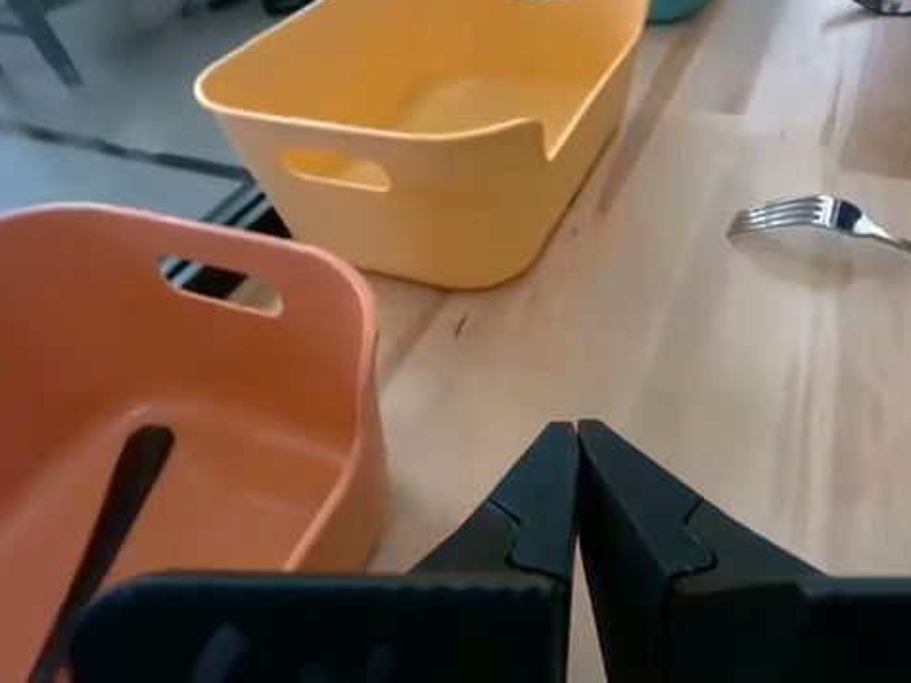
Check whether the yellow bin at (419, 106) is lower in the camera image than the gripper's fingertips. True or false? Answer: False
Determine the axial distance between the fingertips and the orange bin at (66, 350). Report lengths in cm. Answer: 9.6 cm
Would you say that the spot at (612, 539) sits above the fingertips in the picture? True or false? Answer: False
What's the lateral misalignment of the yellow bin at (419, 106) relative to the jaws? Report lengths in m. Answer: 0.073 m left
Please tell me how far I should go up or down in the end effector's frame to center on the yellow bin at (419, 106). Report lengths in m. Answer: 0.062 m up
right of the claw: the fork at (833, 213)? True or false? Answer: True
